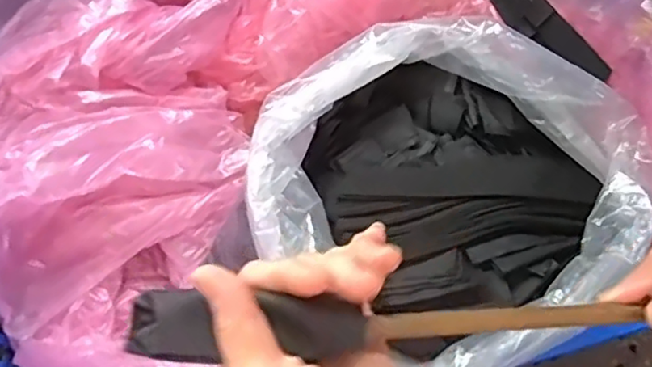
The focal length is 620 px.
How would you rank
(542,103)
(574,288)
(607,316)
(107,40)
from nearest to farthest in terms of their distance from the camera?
(607,316)
(574,288)
(542,103)
(107,40)

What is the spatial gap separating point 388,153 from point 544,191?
17.1cm

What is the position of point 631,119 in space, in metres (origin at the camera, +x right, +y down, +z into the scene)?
(0.313, -0.065, 0.590)

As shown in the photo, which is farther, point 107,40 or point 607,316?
point 107,40

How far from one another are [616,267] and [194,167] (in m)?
0.468

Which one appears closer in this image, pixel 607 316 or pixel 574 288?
pixel 607 316

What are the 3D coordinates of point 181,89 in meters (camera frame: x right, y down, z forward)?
(-0.169, -0.116, 0.760)

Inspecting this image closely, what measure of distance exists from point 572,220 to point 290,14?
38.7 cm

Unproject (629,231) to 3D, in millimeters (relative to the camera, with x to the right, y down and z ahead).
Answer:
(296, 47, 575)

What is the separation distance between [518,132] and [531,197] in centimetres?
8.7

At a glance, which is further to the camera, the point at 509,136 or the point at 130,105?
the point at 130,105

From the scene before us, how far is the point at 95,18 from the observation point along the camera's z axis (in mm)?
713

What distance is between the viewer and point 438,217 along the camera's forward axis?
61.2 centimetres

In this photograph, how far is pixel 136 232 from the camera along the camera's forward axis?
73.6 centimetres

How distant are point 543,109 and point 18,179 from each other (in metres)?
0.544

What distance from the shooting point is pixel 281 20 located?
716 millimetres

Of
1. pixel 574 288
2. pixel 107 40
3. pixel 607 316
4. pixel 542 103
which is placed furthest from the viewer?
pixel 107 40

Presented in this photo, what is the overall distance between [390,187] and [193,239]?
0.260 m

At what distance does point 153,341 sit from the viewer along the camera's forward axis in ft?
0.968

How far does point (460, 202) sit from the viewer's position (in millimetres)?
614

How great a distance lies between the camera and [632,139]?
605 mm

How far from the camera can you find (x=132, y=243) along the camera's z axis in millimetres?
742

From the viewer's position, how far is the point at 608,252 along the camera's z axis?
0.574m
